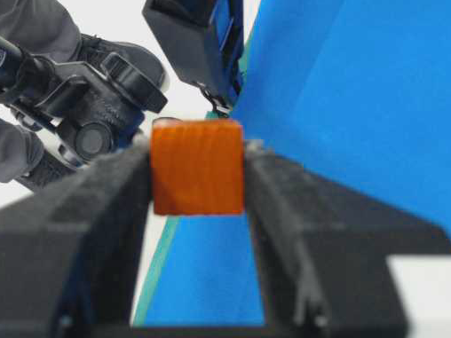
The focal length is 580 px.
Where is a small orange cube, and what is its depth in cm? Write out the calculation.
Pixel: (197, 168)
Opposite edges: (196, 121), (198, 215)
Span in pixels = sqrt((198 - 196)^2 + (215 - 121)^2) = 94 px
Real span: about 2.6 cm
Distance = focal length * real span / span in pixels = 580 * 2.6 / 94 = 16.0 cm
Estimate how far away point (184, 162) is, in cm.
15.5
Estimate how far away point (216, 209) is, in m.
0.16
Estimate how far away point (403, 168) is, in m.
0.43
